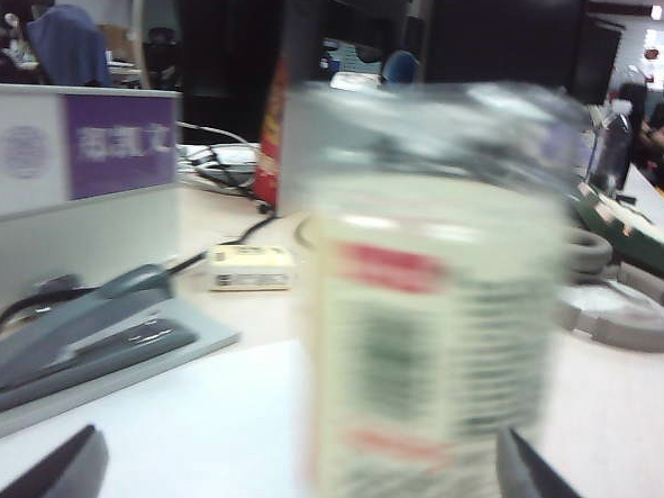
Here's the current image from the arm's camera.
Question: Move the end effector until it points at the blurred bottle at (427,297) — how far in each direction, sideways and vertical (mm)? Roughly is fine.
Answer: 25 millimeters right, then 19 millimeters up

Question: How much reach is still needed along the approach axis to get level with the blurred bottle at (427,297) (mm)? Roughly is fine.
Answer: About 17 millimeters

